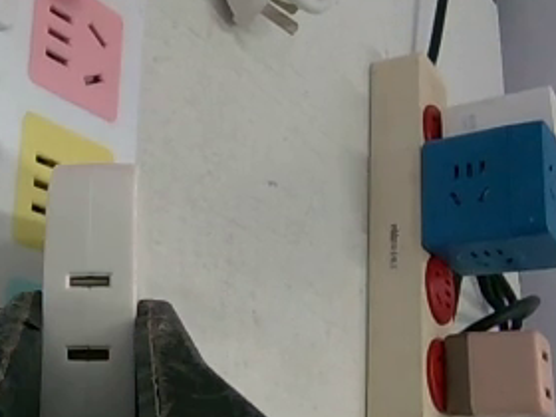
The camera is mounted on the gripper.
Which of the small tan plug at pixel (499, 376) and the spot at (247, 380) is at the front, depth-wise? spot at (247, 380)
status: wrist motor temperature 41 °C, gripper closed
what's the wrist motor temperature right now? 41 °C
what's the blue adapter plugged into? the beige power strip
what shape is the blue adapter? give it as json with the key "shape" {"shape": "cube"}
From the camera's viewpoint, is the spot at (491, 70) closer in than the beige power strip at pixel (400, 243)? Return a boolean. False
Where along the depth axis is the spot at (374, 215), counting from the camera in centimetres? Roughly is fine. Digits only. 44
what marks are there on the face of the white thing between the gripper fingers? two dark rectangular slots
